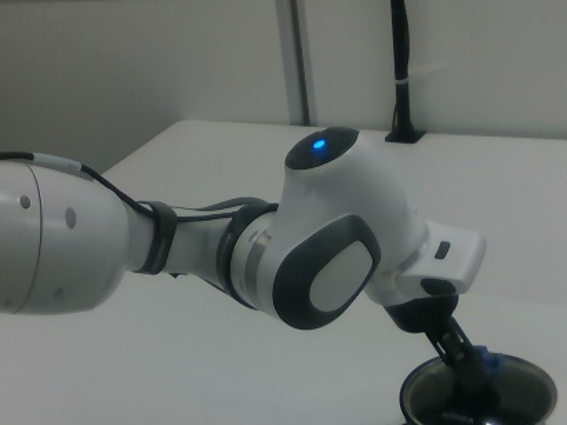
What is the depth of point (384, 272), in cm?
78.3
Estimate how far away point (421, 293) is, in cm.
79.6
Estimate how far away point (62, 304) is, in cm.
60.2
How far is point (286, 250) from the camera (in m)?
0.71
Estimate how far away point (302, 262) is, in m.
0.71
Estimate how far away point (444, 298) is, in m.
0.83
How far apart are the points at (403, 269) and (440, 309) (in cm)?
7.6
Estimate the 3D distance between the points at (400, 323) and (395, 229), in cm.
12.6
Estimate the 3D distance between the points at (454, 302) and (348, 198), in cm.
18.8
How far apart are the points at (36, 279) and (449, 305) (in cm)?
42.5
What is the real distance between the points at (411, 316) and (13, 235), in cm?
41.6
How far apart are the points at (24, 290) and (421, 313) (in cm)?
40.3
